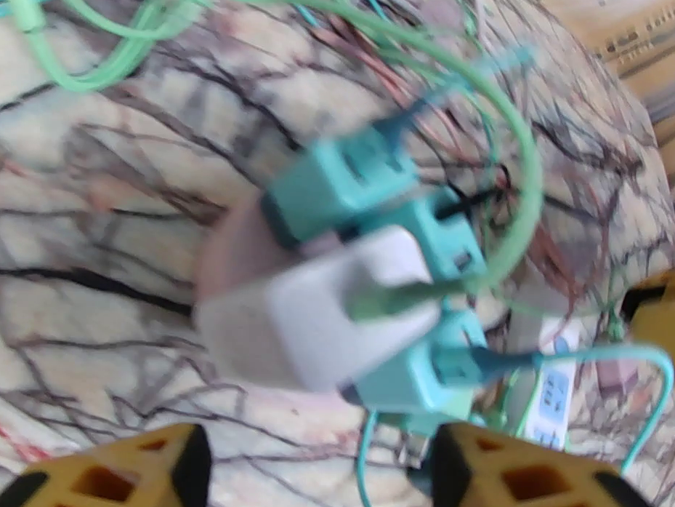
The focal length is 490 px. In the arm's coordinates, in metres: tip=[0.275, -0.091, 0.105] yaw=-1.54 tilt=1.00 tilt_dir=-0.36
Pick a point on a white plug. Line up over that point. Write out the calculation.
White plug: pixel (283, 329)
Going straight down, the gripper lands at: (171, 415)
Offset right in the picture ≈ 0.004 m
Offset up in the picture ≈ 0.023 m
Picture right, in the arm's axes = (cos(yaw), sin(yaw)) = (cos(-1.54), sin(-1.54)) = (0.031, -1.000)
Picture up, in the arm's axes = (-sin(yaw), cos(yaw)) = (1.000, 0.031)
Move = offset right * picture right + offset up * picture up = 0.004 * (0.031, -1.000) + 0.023 * (1.000, 0.031) = (0.023, -0.003) m
Goal = tip + move = (0.275, -0.091) + (0.023, -0.003) = (0.298, -0.094) m
Length of the move = sqrt(0.023^2 + (-0.003)^2) = 0.023 m
Lined up already (within 0.02 m)? 0.023 >= 0.02, so no
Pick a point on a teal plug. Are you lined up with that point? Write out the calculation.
Teal plug: pixel (344, 179)
Going straight down, the gripper lands at: (171, 415)
Offset right in the picture ≈ 0.029 m
Offset up in the picture ≈ 0.073 m
Picture right, in the arm's axes = (cos(yaw), sin(yaw)) = (cos(-1.54), sin(-1.54)) = (0.031, -1.000)
Picture up, in the arm's axes = (-sin(yaw), cos(yaw)) = (1.000, 0.031)
Move = offset right * picture right + offset up * picture up = 0.029 * (0.031, -1.000) + 0.073 * (1.000, 0.031) = (0.074, -0.027) m
Goal = tip + move = (0.275, -0.091) + (0.074, -0.027) = (0.349, -0.118) m
Length of the move = sqrt(0.074^2 + (-0.027)^2) = 0.079 m
Lined up (within 0.02 m)? 0.079 >= 0.02, so no
